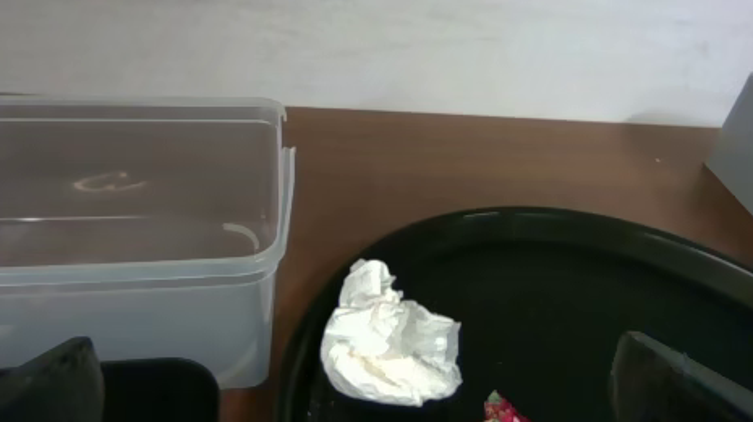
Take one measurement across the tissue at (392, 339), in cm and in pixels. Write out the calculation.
True size: about 7.5 cm
Endpoints: (330, 315), (456, 364)
Size in pixels = sqrt((456 - 330)^2 + (364 - 315)^2) = 135 px
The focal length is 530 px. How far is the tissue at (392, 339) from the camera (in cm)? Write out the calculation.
Distance = focal length * true size / size in pixels = 530 * 7.5 / 135 = 29.4 cm
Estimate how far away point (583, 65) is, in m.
0.61
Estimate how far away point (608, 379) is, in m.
0.31
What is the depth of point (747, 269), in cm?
38.2
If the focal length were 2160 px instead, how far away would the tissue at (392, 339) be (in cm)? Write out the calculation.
Distance = focal length * true size / size in pixels = 2160 * 7.5 / 135 = 120.0 cm
